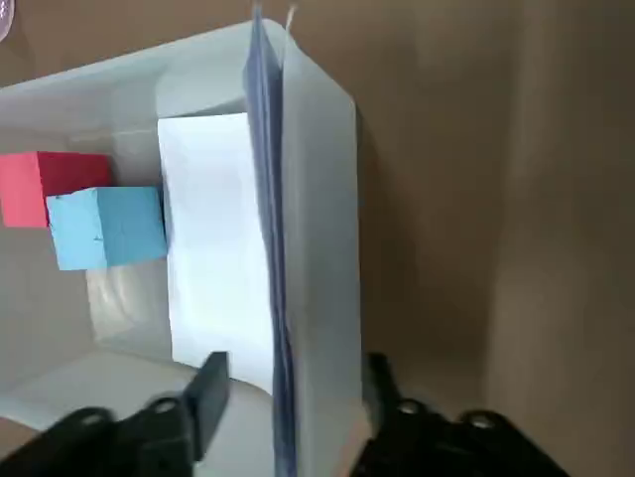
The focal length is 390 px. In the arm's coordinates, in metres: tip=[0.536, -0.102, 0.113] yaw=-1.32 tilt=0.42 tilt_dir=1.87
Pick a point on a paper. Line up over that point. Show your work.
Paper: at (216, 257)
Spot straight below the gripper: (298, 369)
Offset right in the picture ≈ -0.137 m
Offset up in the picture ≈ 0.016 m
Picture right, in the arm's axes = (cos(yaw), sin(yaw)) = (cos(-1.32), sin(-1.32)) = (0.248, -0.969)
Picture up, in the arm's axes = (-sin(yaw), cos(yaw)) = (0.969, 0.248)
Move = offset right × picture right + offset up × picture up = -0.137 × (0.248, -0.969) + 0.016 × (0.969, 0.248) = (-0.018, 0.137) m
New position = tip + move = (0.536, -0.102) + (-0.018, 0.137) = (0.518, 0.035) m
Length of the move = √((-0.018)² + 0.137²) = 0.138 m
Lined up already (within 0.02 m)? 0.138 ≥ 0.02, so no
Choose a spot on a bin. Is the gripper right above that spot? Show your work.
Bin: at (84, 337)
Spot straight below the gripper: (298, 369)
Offset right in the picture ≈ -0.311 m
Offset up in the picture ≈ -0.080 m (measured in the arm's xy plane; from this camera angle, the point appears above the landing spot)
Picture right, in the arm's axes = (cos(yaw), sin(yaw)) = (cos(-1.32), sin(-1.32)) = (0.248, -0.969)
Picture up, in the arm's axes = (-sin(yaw), cos(yaw)) = (0.969, 0.248)
Move = offset right × picture right + offset up × picture up = -0.311 × (0.248, -0.969) + (-0.080) × (0.969, 0.248) = (-0.155, 0.282) m
New position = tip + move = (0.536, -0.102) + (-0.155, 0.282) = (0.381, 0.180) m
Length of the move = √((-0.155)² + 0.282²) = 0.322 m
Lined up (within 0.02 m)? 0.322 ≥ 0.02, so no
